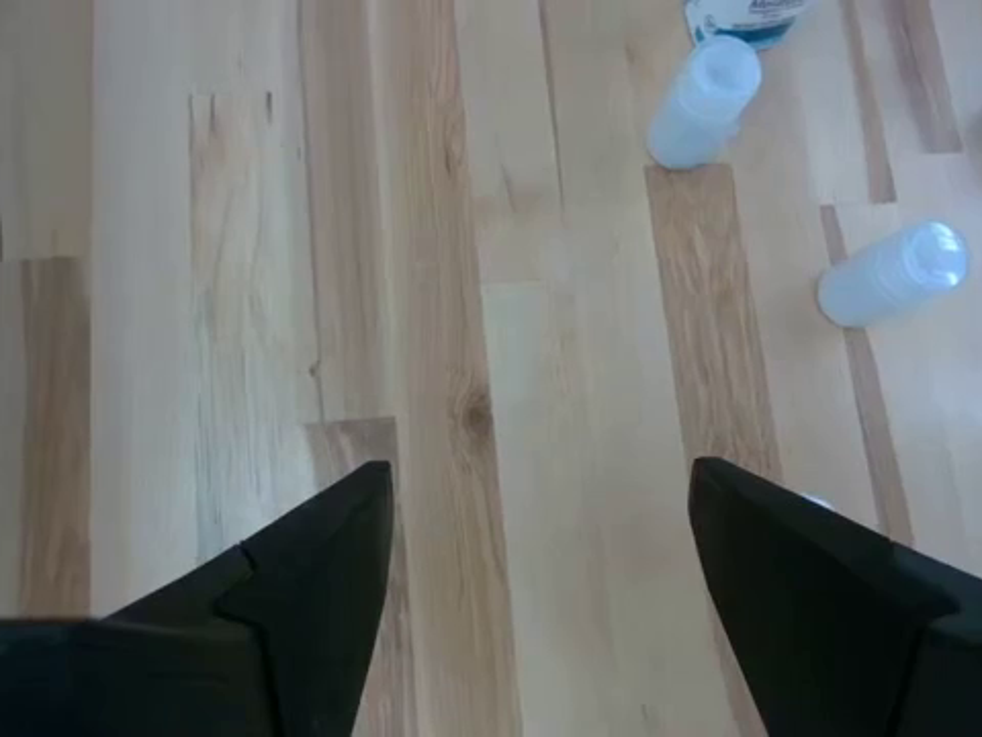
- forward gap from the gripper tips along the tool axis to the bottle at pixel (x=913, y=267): 17.4 cm.
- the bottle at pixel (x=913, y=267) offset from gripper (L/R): Right: 16.8 cm.
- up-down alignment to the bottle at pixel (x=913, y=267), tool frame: Up: 0.5 cm.
